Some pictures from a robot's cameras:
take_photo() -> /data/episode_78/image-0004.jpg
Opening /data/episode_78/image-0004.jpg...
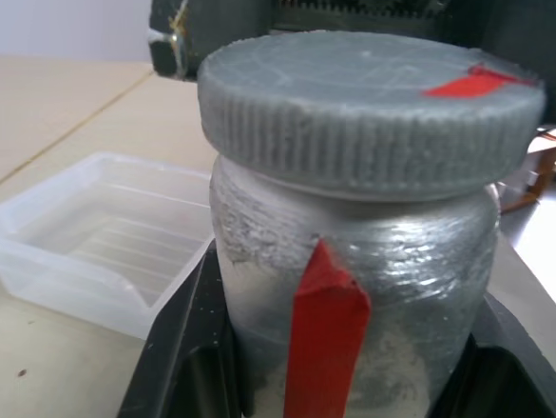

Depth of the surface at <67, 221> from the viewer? Around 21.5 cm
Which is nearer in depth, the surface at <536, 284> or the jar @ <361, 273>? The jar @ <361, 273>
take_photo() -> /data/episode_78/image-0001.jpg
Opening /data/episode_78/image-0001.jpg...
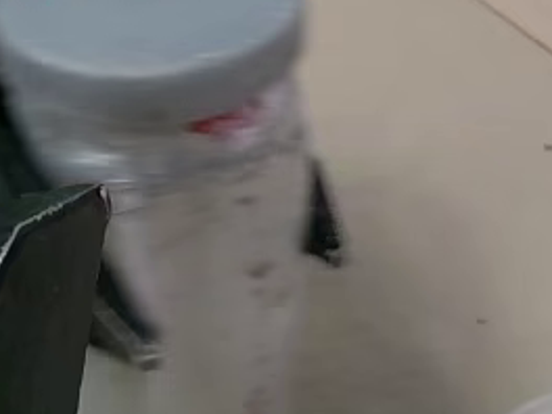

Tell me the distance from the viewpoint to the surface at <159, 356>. Around 15.4 cm
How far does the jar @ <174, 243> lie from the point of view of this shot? Around 13.7 cm
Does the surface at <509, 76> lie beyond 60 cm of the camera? No
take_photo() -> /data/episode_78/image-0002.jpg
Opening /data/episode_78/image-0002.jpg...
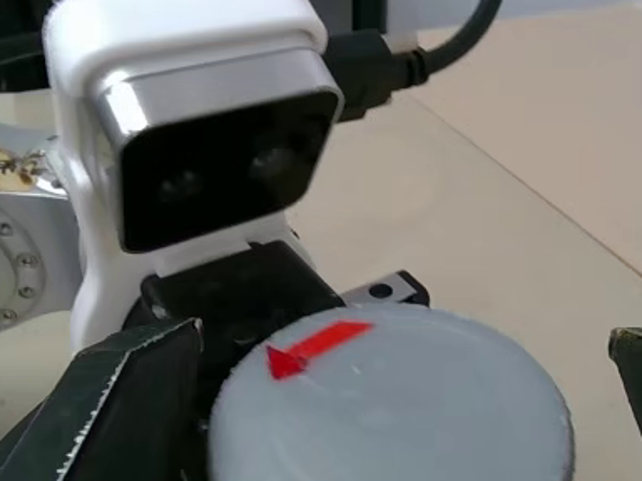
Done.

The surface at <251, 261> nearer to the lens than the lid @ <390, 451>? No
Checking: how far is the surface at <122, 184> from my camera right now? Around 10.7 cm
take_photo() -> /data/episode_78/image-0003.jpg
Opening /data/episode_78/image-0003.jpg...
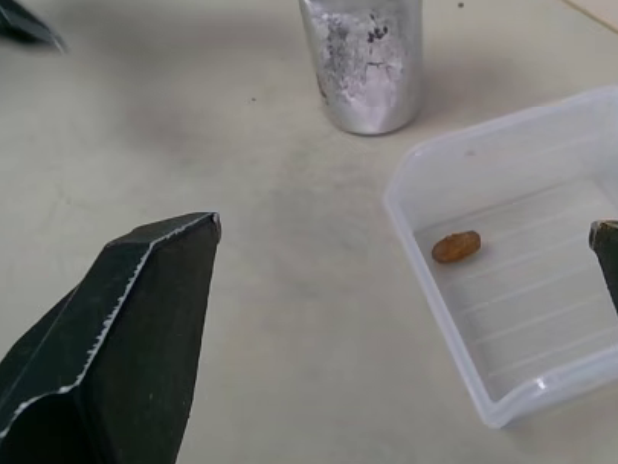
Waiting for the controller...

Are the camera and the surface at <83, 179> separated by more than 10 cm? Yes
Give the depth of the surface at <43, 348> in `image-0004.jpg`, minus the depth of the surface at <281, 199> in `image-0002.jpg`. 2.3 cm
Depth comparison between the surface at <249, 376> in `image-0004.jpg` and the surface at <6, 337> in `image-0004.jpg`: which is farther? The surface at <6, 337> in `image-0004.jpg`
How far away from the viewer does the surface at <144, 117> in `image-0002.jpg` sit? Around 9.9 cm
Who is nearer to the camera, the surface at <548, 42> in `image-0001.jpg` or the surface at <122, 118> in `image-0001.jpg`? The surface at <122, 118> in `image-0001.jpg`
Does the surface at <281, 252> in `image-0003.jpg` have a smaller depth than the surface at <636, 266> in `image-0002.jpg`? Yes
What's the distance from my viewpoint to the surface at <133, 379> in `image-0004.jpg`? Around 5.5 cm
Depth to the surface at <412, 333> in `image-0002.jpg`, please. Around 9.0 cm
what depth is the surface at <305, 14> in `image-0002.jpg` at Around 11.3 cm
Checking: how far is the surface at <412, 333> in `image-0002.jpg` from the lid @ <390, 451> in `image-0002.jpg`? Around 2.1 cm
